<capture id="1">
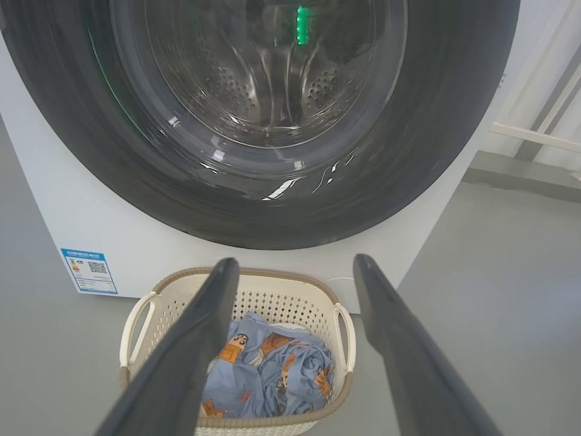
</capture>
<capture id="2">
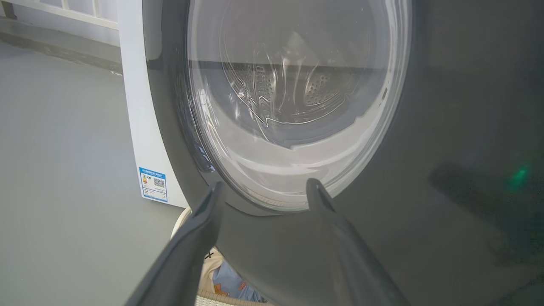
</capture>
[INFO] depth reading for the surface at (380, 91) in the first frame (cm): 34.0
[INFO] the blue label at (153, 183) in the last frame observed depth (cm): 52.6
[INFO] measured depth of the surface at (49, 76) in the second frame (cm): 92.6
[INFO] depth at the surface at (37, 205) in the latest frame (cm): 48.3
